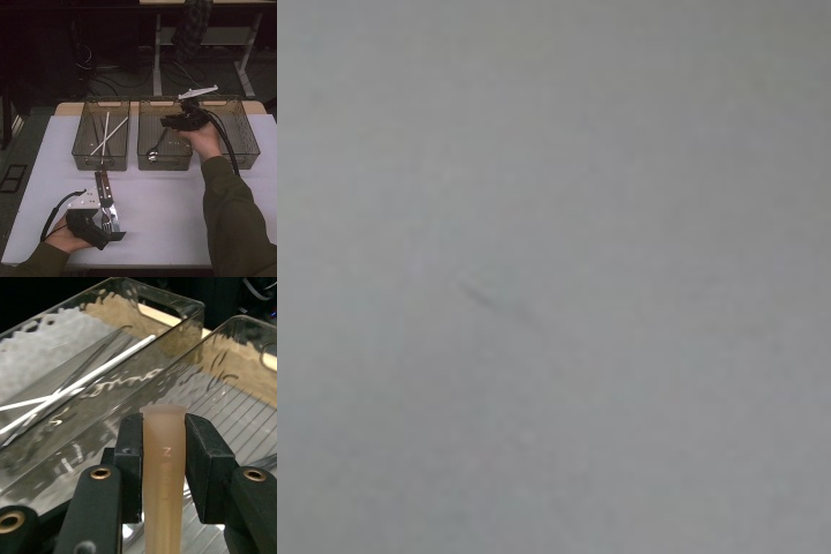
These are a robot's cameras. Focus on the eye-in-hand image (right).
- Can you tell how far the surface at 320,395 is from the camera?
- Roughly 15.2 cm.
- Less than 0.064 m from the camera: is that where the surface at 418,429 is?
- no
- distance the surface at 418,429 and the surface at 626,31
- 8.7 cm
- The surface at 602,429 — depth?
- I'd estimate 15.5 cm.
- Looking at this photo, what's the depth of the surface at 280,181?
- Approximately 17.5 cm.
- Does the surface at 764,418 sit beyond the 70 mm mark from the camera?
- yes
